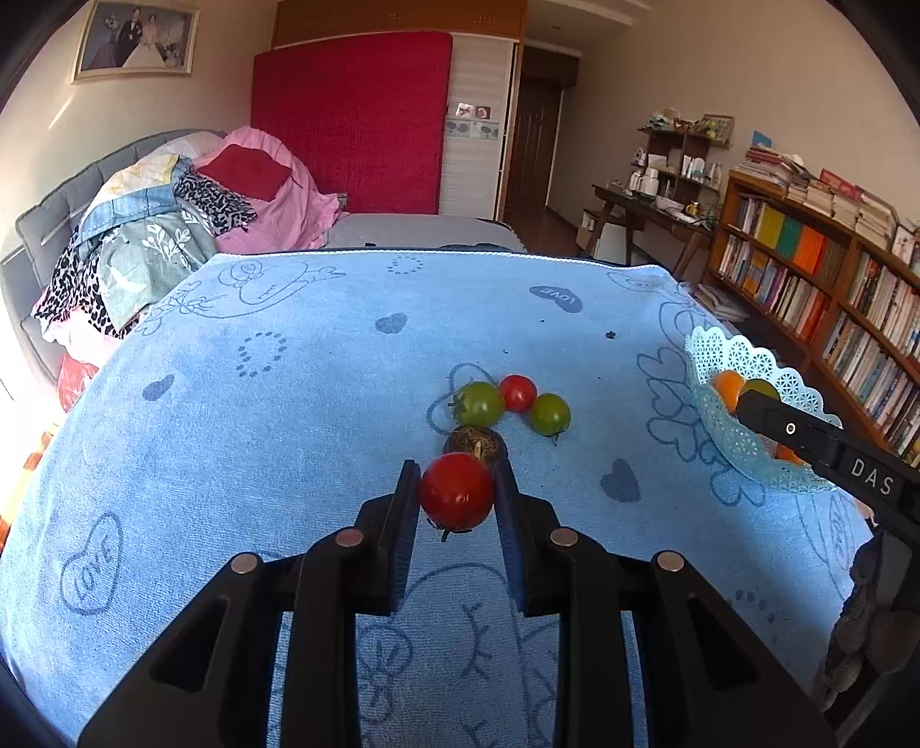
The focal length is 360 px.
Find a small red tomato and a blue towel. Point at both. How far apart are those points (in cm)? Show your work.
Small red tomato: pixel (518, 393), depth ≈ 25.2 cm
Blue towel: pixel (273, 396), depth ≈ 24.5 cm
Difference in the image plane ≈ 18.5 cm
Depth difference = 25.2 - 24.5 = 0.7 cm
Straight-line distance = √(difference in the image plane² + depth difference²) = √(18.5² + 0.7²) = 18.5 cm
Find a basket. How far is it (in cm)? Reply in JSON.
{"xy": [710, 351], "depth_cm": 29.6}
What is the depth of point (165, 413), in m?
0.209
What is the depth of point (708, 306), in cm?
142.6
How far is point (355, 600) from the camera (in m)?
0.061
